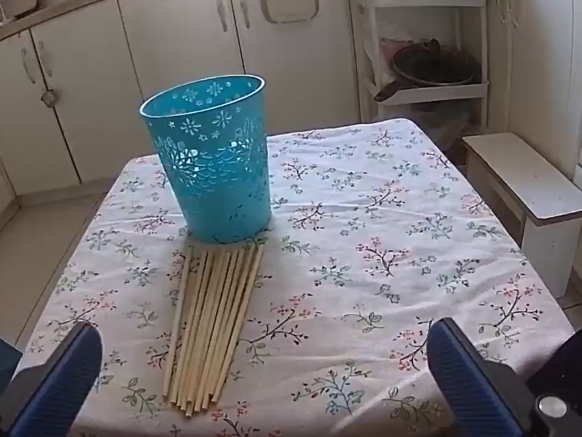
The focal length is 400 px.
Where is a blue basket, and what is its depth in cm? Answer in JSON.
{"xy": [204, 125], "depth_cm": 35.5}
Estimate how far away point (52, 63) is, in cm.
121.3
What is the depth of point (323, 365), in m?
0.284
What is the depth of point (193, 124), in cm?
35.3
